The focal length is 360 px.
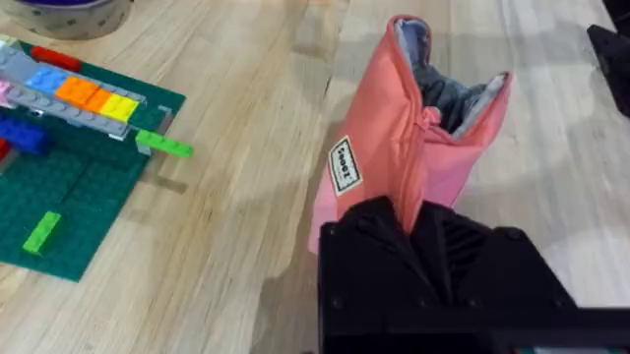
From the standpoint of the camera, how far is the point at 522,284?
131 millimetres

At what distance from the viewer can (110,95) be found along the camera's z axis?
0.692ft

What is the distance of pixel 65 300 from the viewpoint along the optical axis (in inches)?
7.99

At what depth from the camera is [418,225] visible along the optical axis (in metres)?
0.17

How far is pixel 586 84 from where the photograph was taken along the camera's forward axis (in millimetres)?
486

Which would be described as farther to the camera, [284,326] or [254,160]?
[254,160]

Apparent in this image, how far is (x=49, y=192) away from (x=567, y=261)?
1.328ft

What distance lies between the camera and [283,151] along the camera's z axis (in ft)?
0.97

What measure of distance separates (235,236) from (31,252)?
4.60 inches

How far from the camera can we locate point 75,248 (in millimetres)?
215

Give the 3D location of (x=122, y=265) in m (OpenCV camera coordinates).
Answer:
(-0.116, 0.052, 0.220)

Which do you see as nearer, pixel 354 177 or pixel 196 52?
pixel 354 177

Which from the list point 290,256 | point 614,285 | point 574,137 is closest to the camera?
point 290,256

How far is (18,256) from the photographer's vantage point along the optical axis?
0.20 metres

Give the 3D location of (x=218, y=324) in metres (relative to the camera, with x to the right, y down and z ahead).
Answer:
(-0.057, 0.087, 0.217)

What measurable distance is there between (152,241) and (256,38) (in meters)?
0.23

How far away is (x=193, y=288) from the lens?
0.734 ft

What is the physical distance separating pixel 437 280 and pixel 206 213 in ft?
0.54

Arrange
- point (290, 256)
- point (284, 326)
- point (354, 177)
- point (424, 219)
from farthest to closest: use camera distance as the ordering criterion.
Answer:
point (290, 256)
point (284, 326)
point (354, 177)
point (424, 219)

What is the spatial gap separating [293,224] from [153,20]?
0.24 metres

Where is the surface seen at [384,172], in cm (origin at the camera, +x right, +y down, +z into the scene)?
(3.8, -0.4, 19.0)

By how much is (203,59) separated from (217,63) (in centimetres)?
1.2

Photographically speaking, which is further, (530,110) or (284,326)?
(530,110)
